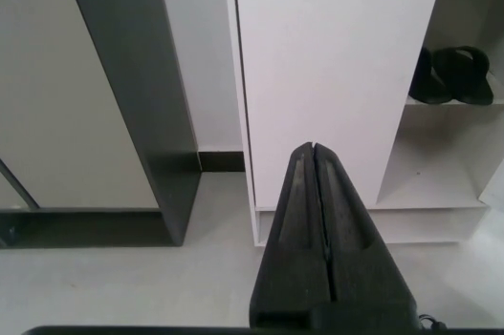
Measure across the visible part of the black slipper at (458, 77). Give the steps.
Real span: about 8.4 cm
Endpoints: (442, 80), (485, 74)
Span in the image = sqrt((485 - 442)^2 + (80 - 74)^2) = 43 px
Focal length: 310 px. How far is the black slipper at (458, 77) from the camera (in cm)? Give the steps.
Depth = focal length * real span / span in the image = 310 * 8.4 / 43 = 60.6 cm
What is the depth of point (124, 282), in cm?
67.8
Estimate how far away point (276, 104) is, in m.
0.485
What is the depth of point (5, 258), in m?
0.714
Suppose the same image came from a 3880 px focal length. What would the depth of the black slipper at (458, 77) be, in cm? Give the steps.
Depth = focal length * real span / span in the image = 3880 * 8.4 / 43 = 758.0 cm
